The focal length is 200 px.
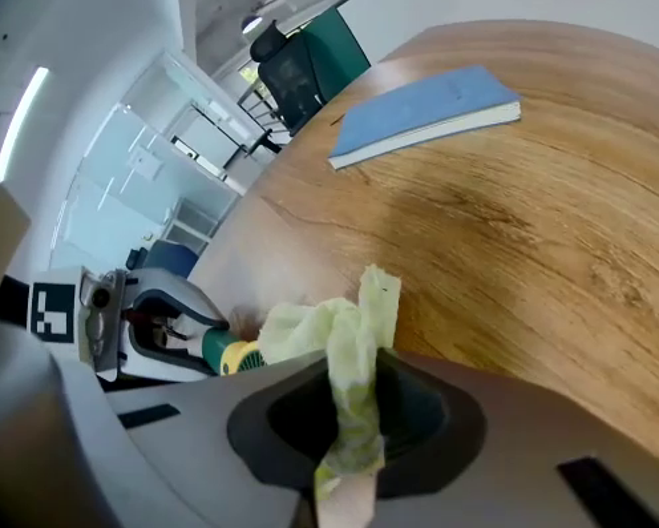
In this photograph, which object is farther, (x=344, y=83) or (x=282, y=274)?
(x=344, y=83)

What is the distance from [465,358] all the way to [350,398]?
0.066m

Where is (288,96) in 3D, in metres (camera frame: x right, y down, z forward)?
(-0.319, -1.144, 1.138)

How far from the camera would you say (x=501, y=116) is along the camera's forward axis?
0.375ft

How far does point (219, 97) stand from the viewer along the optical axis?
2.373 meters

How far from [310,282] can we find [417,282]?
96mm

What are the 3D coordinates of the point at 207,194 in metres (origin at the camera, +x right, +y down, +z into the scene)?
(-1.983, -1.070, 2.952)

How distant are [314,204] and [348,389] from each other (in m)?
0.196

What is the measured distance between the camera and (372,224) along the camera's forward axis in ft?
0.547

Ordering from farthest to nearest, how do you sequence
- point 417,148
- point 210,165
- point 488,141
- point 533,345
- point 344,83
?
point 210,165, point 344,83, point 417,148, point 488,141, point 533,345

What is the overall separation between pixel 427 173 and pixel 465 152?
0.135 feet

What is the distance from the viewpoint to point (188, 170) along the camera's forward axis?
8.675ft

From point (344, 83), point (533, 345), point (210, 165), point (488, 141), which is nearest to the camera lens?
point (533, 345)

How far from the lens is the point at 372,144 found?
19.0 cm

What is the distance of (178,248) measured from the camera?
3.841ft

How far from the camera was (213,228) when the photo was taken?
3138mm

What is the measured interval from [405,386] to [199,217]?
3651 mm

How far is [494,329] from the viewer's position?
0.086 m

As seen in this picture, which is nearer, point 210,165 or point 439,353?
point 439,353

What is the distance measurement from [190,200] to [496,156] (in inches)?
143.47

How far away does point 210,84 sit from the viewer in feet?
7.177

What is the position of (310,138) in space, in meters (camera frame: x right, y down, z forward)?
(-0.041, -0.228, 0.333)

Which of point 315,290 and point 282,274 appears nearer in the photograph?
point 315,290
